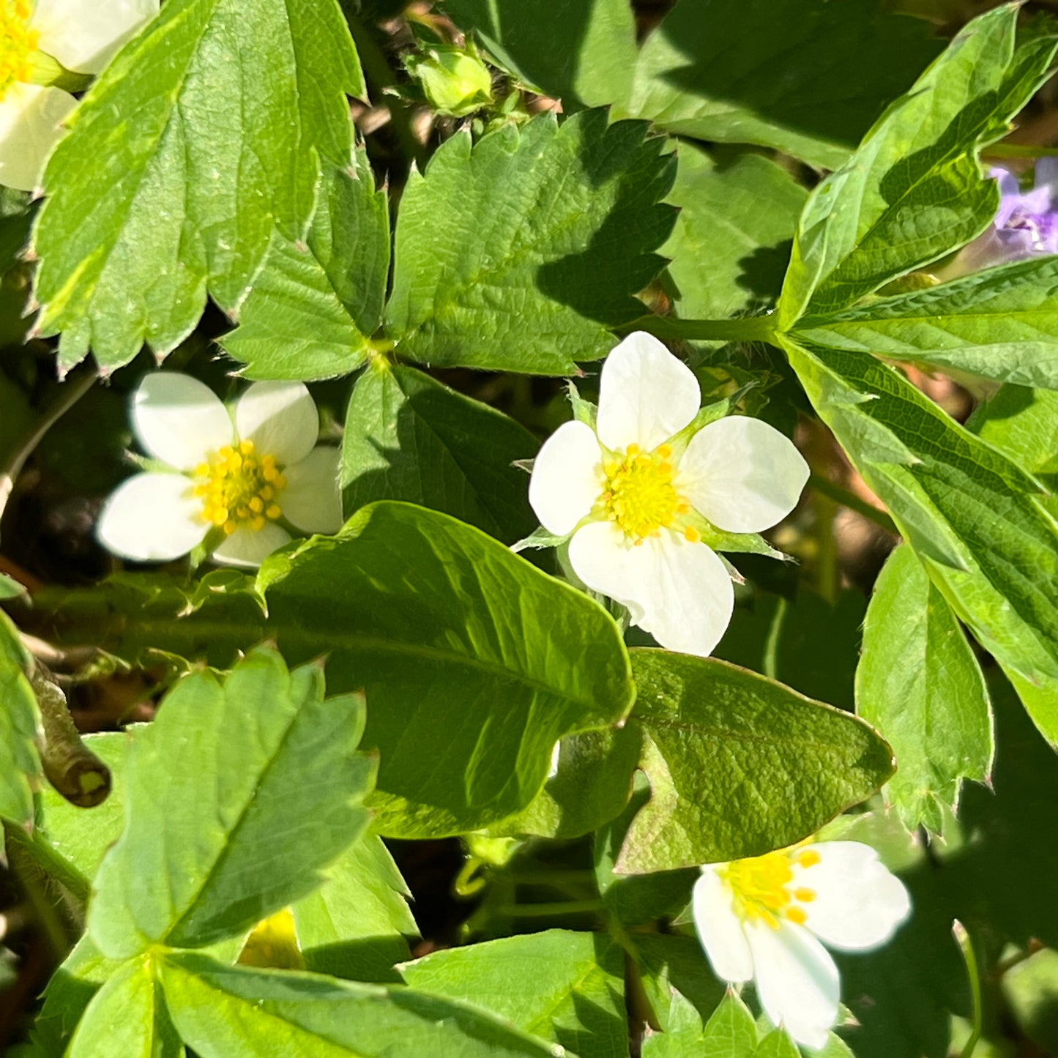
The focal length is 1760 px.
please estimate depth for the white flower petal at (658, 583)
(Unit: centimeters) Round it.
11 cm
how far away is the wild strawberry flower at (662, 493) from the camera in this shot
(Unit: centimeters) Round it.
12 cm
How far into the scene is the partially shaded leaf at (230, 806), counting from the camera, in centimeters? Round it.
10 cm
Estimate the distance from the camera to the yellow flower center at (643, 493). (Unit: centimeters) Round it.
12 cm
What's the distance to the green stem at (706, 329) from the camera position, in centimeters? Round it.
12 cm
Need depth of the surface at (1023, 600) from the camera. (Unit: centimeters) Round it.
11 cm
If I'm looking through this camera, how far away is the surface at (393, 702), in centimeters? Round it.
12 cm
